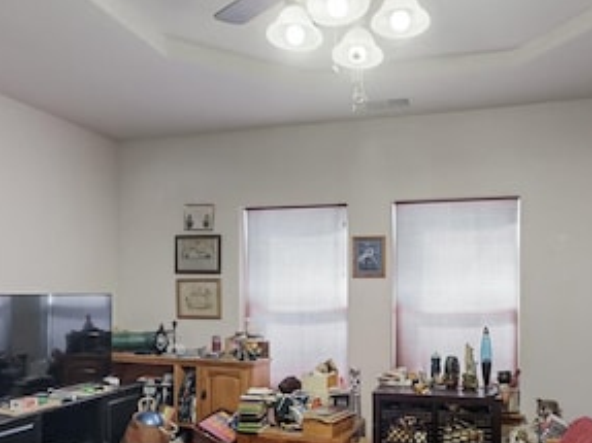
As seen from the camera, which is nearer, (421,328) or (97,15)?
(97,15)

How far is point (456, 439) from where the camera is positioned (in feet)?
9.81

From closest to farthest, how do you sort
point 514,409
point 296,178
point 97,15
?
1. point 97,15
2. point 514,409
3. point 296,178

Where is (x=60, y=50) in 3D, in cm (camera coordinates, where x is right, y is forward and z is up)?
(-117, 302, 84)

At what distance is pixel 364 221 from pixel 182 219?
1499mm

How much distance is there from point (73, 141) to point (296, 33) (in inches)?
112

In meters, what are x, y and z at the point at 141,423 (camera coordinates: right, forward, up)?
(-0.95, 3.32, -1.27)

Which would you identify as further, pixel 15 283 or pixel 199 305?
pixel 199 305

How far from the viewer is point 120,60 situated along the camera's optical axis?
10.2 feet

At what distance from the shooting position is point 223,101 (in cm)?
370

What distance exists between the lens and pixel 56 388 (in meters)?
3.37

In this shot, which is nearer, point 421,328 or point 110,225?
point 421,328

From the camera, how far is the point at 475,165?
3659 mm

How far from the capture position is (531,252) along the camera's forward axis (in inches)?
136

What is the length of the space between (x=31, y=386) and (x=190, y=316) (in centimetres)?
139

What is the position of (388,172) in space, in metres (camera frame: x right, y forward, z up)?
(0.68, 3.88, 0.33)

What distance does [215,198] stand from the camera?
4366 mm

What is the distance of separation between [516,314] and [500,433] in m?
0.86

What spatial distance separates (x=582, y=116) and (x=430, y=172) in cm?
103

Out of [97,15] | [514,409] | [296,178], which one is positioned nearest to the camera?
[97,15]

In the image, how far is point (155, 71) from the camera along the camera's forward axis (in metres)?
3.23

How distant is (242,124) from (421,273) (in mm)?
1733

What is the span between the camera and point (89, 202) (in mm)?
4380
